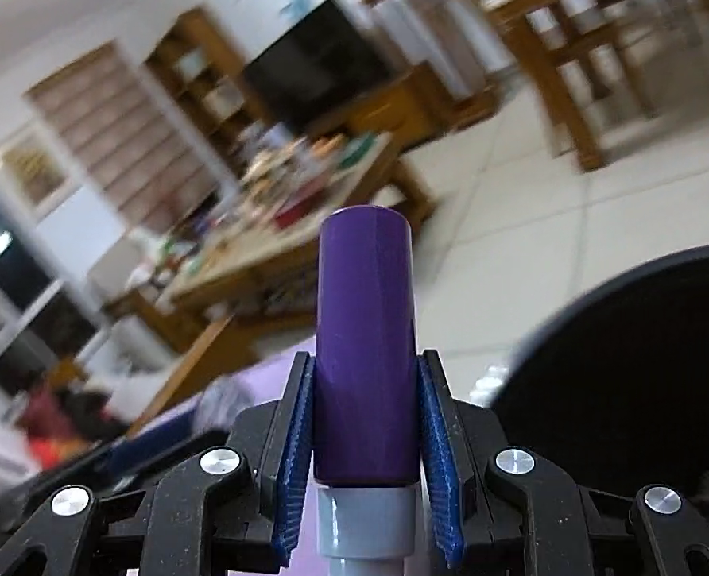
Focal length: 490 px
- Need the farther of the spot at (669, 32) and the spot at (364, 499) from the camera.
= spot at (669, 32)
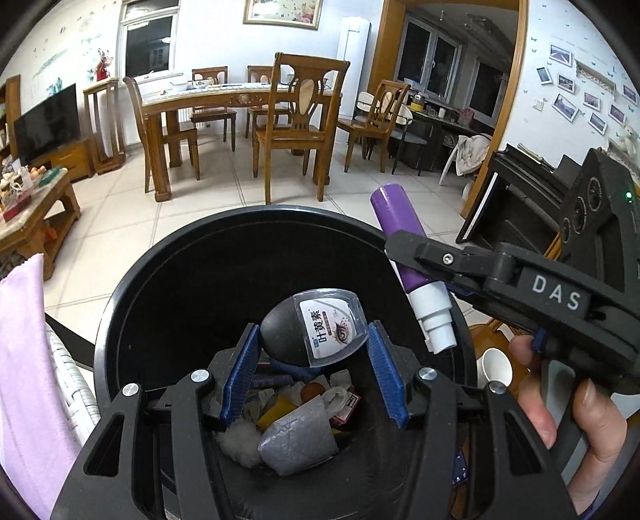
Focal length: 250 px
- Need the farther of the spot at (389, 126) and the spot at (298, 118) from the camera.
= spot at (389, 126)
